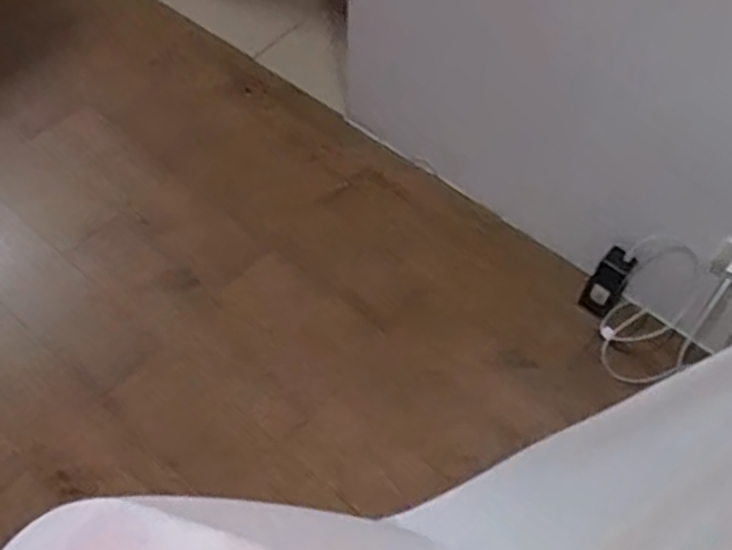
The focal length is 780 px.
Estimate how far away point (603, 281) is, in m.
1.456
